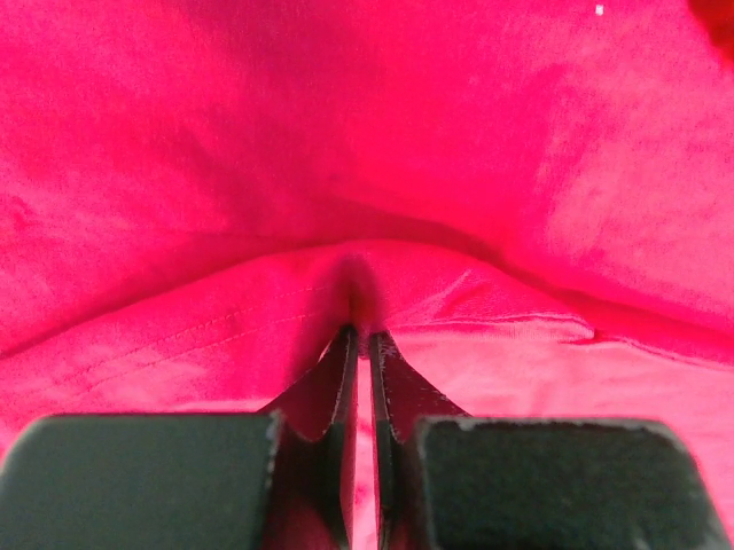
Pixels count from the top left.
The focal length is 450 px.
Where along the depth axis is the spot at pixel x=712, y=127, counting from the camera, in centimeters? 12 centimeters
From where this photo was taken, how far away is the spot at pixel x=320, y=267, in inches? 5 inches
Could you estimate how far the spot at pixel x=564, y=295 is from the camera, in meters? 0.15 meters
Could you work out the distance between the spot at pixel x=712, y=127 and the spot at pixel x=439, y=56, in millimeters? 80 millimeters
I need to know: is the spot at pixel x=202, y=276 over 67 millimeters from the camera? yes
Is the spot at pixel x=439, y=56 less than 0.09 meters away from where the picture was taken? no
